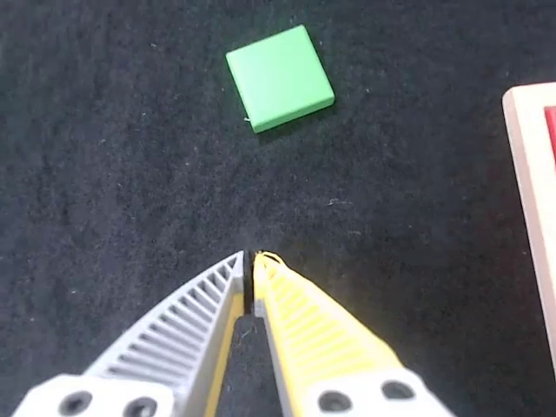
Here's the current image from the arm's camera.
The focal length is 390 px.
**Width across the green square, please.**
roughly 0.034m

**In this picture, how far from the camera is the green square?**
roughly 0.158m

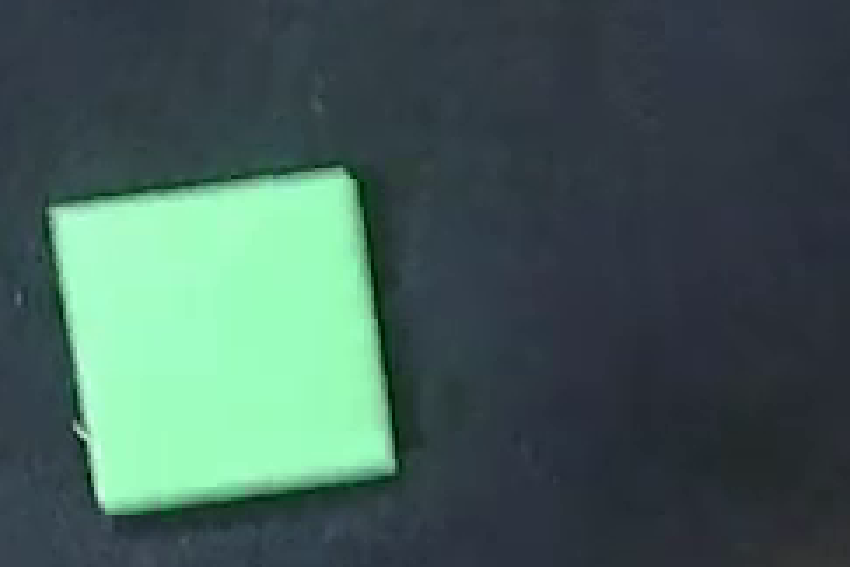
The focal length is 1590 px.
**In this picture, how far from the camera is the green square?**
roughly 0.178m

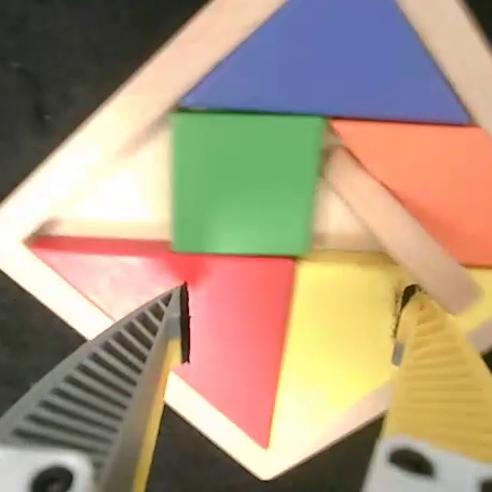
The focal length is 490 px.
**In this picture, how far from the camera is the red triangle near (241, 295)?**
roughly 0.127m

